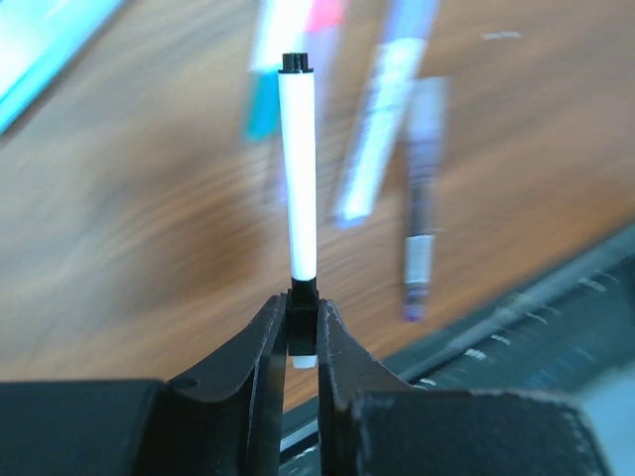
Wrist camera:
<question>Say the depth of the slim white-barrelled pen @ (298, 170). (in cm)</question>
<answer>11.2 centimetres.</answer>
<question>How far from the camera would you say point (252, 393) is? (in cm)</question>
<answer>6.7 centimetres.</answer>
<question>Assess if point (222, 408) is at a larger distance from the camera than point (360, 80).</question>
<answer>No.</answer>
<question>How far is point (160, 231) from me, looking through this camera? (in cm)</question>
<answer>17.8 centimetres.</answer>
